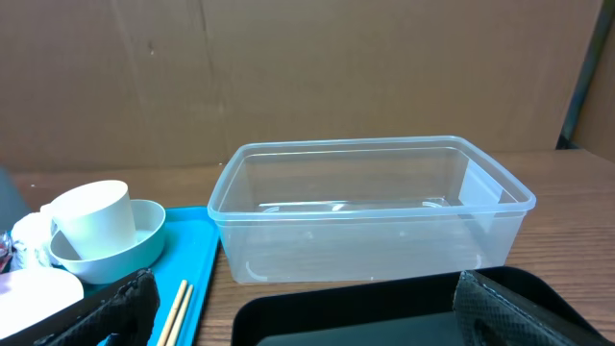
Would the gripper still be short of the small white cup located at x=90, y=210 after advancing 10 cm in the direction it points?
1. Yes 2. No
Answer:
1. Yes
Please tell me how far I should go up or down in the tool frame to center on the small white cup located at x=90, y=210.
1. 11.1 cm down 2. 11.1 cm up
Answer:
1. 11.1 cm down
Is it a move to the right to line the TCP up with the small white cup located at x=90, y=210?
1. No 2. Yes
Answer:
1. No
